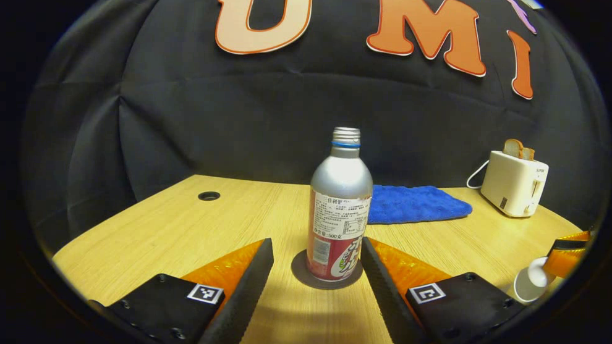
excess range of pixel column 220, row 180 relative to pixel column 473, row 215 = 0.202 m
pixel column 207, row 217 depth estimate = 0.333 m
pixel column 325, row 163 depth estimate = 0.177 m
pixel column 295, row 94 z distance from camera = 0.435 m
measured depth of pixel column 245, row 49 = 0.391 m
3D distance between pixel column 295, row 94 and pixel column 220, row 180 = 0.334 m
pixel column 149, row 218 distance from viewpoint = 0.283 m
